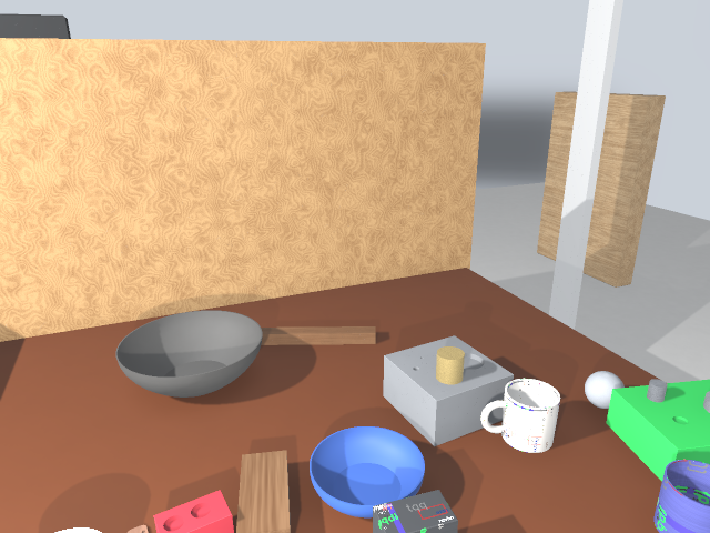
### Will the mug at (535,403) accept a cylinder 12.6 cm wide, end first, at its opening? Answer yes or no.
no

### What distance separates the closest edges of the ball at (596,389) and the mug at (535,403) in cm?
9.3 cm

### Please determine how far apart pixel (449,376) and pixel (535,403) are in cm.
14.0 cm

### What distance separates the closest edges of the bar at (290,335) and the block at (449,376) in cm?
15.7 cm

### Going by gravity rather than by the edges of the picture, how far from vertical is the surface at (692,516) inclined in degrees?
0°

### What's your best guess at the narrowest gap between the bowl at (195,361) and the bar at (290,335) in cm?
4.2 cm

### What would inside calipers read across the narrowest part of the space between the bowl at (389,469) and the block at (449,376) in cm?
5.5 cm

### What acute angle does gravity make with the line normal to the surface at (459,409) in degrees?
90°

